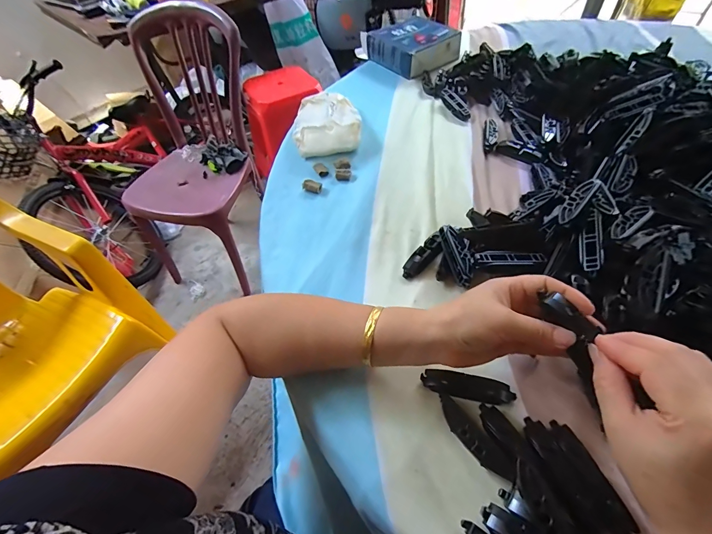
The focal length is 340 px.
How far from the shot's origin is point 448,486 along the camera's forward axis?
0.272 metres

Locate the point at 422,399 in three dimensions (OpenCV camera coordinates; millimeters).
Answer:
(60, 120, 312)

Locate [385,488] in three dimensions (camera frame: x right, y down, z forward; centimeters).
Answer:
(2.4, 17.5, 27.3)

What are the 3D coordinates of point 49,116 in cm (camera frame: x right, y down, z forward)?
(-173.4, -84.9, 194.4)

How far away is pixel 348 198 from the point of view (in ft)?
1.613

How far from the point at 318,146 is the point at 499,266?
330mm

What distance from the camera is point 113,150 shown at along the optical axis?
164.8cm

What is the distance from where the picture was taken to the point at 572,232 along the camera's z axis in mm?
360

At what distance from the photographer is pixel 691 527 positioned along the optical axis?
0.604ft

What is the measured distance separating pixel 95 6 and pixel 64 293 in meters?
1.268

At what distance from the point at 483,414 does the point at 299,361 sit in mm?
167

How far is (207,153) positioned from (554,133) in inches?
44.44

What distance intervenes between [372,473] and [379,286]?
0.186m

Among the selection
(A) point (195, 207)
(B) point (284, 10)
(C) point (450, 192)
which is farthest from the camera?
(B) point (284, 10)

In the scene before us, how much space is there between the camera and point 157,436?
0.233m

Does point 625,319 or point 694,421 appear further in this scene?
point 625,319

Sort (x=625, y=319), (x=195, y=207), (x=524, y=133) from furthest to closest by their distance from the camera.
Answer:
(x=195, y=207)
(x=524, y=133)
(x=625, y=319)

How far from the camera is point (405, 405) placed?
310mm

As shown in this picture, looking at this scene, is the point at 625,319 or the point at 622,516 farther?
the point at 625,319

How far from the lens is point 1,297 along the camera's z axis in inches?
40.70

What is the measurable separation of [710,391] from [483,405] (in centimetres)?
15.0

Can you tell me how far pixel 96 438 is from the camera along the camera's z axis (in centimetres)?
20.4

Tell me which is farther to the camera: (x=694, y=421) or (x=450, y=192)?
(x=450, y=192)
